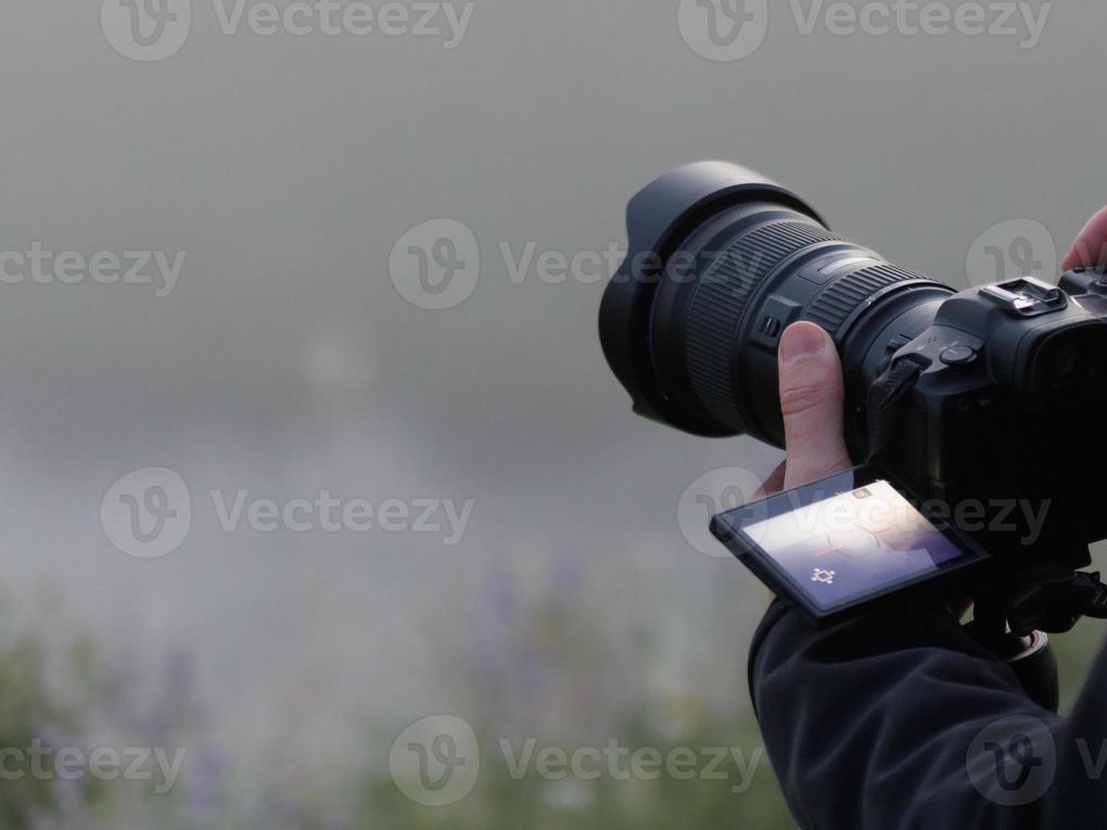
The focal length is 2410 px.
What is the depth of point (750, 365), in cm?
85.7
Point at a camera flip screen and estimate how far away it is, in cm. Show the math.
Pixel: (852, 547)
Edges: (743, 547), (983, 553)
Size in the image = √((983 - 743)² + (553 - 547)²) = 240 px
Actual size ≈ 7.1 cm
Distance = focal length · actual size / size in the image = 2410 · 7.1 / 240 = 71.3 cm
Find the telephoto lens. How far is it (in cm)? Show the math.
Pixel: (746, 303)
Edges: (605, 293), (933, 313)
Size in the image = √((933 - 605)² + (313 - 293)²) = 329 px
Actual size ≈ 12.2 cm
Distance = focal length · actual size / size in the image = 2410 · 12.2 / 329 = 89.4 cm
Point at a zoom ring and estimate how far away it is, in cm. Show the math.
Pixel: (734, 303)
Edges: (692, 392), (777, 221)
Size in the image = √((777 - 692)² + (392 - 221)²) = 191 px
Actual size ≈ 7.0 cm
Distance = focal length · actual size / size in the image = 2410 · 7.0 / 191 = 88.3 cm
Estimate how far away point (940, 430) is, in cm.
72.9
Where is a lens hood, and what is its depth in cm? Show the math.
Pixel: (647, 273)
Edges: (634, 408), (707, 163)
Size in the image = √((707 - 634)² + (408 - 163)²) = 256 px
Actual size ≈ 9.9 cm
Distance = focal length · actual size / size in the image = 2410 · 9.9 / 256 = 93.2 cm
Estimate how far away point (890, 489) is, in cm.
73.2
